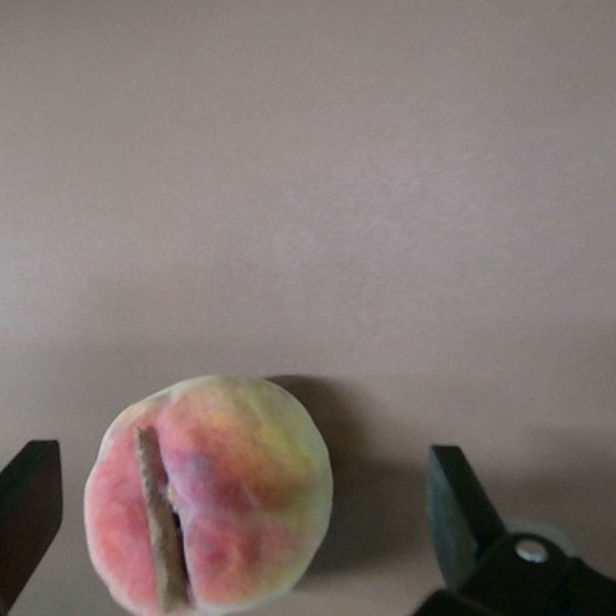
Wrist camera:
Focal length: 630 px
Question: Gripper needs to go left or right to reach the peach?
Answer: Left

Question: Suppose you drive the end effector forward by 0.02 m. Would you still come up short of the peach?
Answer: No

